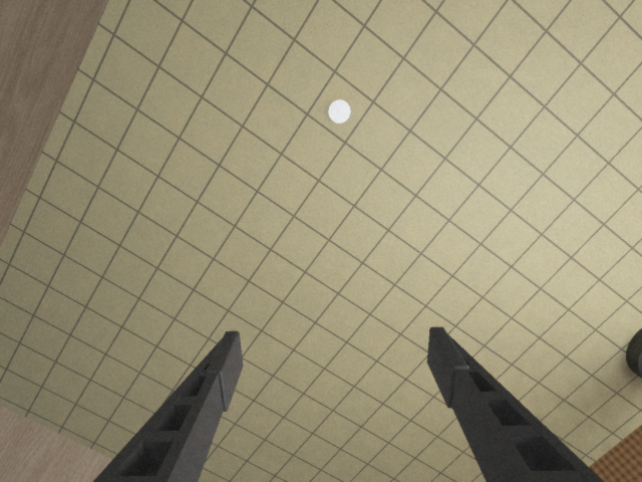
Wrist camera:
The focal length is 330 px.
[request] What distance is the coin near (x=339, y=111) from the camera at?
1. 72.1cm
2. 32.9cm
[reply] 2.
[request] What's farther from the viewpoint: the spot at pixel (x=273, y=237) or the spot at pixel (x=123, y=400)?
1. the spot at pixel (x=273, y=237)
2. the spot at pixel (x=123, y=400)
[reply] 2.
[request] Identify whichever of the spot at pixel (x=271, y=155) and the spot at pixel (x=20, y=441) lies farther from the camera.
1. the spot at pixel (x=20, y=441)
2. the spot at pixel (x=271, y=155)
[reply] 1.
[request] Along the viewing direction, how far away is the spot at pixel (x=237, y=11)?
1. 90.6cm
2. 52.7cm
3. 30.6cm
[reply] 3.
